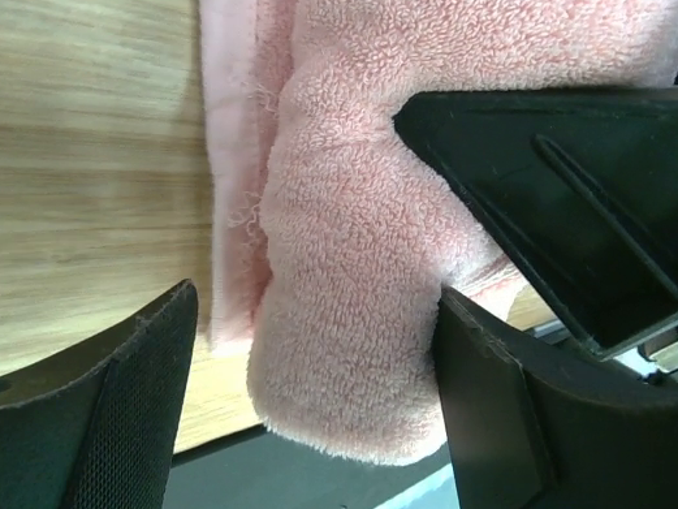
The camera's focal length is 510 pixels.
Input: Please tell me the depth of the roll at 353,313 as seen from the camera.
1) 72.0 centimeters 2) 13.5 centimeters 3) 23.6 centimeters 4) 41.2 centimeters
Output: 2) 13.5 centimeters
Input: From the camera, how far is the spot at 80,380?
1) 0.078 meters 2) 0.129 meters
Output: 1) 0.078 meters
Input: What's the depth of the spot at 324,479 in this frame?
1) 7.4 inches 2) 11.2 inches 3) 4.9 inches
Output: 2) 11.2 inches
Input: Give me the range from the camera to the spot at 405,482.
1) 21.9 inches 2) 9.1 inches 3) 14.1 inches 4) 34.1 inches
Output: 3) 14.1 inches
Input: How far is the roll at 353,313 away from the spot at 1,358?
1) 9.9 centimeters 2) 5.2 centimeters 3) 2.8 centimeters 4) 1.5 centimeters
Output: 1) 9.9 centimeters
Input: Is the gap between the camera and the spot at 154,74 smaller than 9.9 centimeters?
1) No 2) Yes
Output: 1) No
